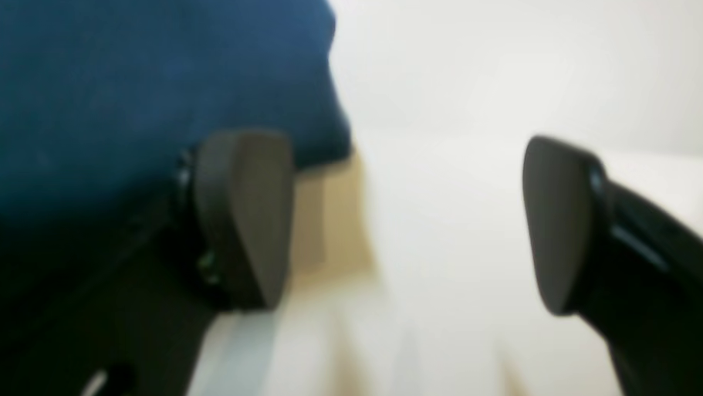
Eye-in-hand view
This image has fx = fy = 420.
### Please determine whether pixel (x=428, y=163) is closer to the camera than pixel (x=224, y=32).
no

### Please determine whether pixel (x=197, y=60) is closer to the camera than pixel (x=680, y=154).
yes

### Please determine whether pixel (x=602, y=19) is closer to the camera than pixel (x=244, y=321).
no

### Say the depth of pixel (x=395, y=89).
It's 20.1 cm away.

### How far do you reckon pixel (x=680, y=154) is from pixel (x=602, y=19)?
About 9.3 cm, straight-line.

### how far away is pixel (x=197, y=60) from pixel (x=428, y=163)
Straight line: 10.7 cm.

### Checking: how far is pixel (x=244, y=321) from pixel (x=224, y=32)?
That's roughly 11.9 cm.

